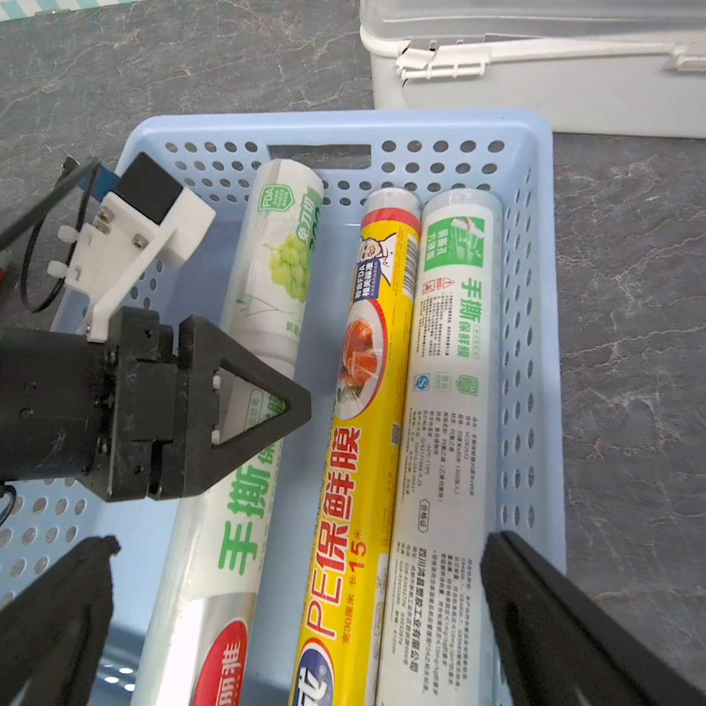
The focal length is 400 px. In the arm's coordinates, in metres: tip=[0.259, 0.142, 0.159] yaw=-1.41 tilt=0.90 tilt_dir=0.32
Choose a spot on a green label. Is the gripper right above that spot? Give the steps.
Green label: at (453, 246)
Where the gripper would land: (340, 550)
Error right in the image ≈ 0.073 m
Error up in the image ≈ 0.151 m
Image right, in the arm's axes = (cos(yaw), sin(yaw)) = (cos(-1.41), sin(-1.41)) = (0.160, -0.987)
Image up, in the arm's axes = (-sin(yaw), cos(yaw)) = (0.987, 0.160)
Move = error right × image right + error up × image up = 0.073 × (0.160, -0.987) + 0.151 × (0.987, 0.160) = (0.161, -0.048) m
New position = tip + move = (0.259, 0.142) + (0.161, -0.048) = (0.420, 0.094) m
Distance to move = √(0.161² + (-0.048)²) = 0.168 m
Lined up (within 0.02 m)? 0.168 ≥ 0.02, so no
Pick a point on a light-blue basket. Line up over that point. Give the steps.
Light-blue basket: at (422, 150)
Where the gripper would land: (340, 550)
Error right in the image ≈ 0.059 m
Error up in the image ≈ 0.204 m
Image right, in the arm's axes = (cos(yaw), sin(yaw)) = (cos(-1.41), sin(-1.41)) = (0.160, -0.987)
Image up, in the arm's axes = (-sin(yaw), cos(yaw)) = (0.987, 0.160)
Move = error right × image right + error up × image up = 0.059 × (0.160, -0.987) + 0.204 × (0.987, 0.160) = (0.211, -0.026) m
New position = tip + move = (0.259, 0.142) + (0.211, -0.026) = (0.470, 0.116) m
Distance to move = √(0.211² + (-0.026)²) = 0.213 m
Lined up before the move (within 0.02 m)? 0.213 ≥ 0.02, so no
